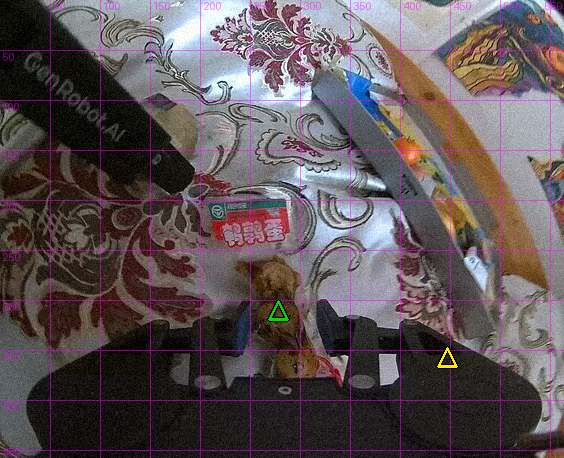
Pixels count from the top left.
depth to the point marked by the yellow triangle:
0.06 m
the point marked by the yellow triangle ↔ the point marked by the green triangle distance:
0.09 m
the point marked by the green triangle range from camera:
0.13 m
